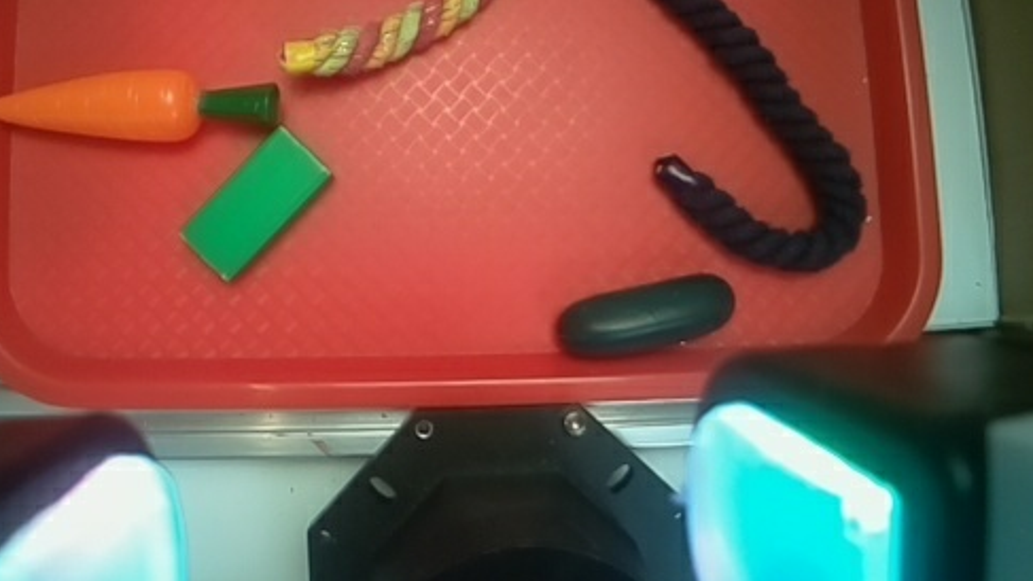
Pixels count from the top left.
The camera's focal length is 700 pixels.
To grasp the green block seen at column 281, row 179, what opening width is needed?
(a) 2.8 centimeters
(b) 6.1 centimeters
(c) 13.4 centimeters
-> a
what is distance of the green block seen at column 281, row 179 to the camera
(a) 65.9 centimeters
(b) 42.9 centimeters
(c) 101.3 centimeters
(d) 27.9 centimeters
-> d
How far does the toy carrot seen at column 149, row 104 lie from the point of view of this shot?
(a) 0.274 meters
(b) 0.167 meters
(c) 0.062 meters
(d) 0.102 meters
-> a
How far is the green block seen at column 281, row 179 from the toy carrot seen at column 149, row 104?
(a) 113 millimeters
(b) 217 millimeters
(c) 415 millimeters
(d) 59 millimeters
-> d
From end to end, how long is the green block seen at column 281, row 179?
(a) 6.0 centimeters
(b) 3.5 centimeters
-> a
